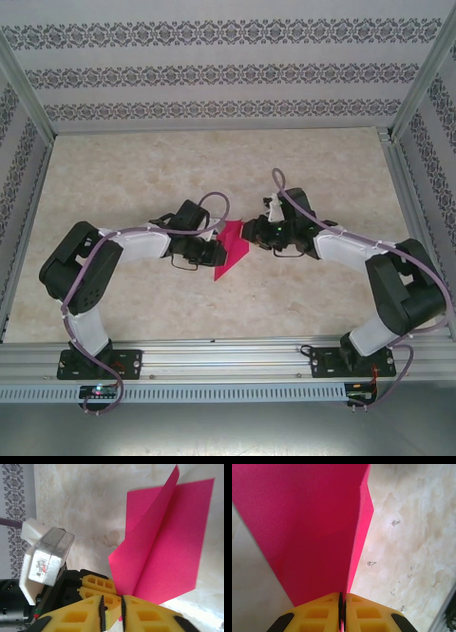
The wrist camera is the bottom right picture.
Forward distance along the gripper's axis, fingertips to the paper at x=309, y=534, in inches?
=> About 0.7 in.
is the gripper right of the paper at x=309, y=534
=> Yes.
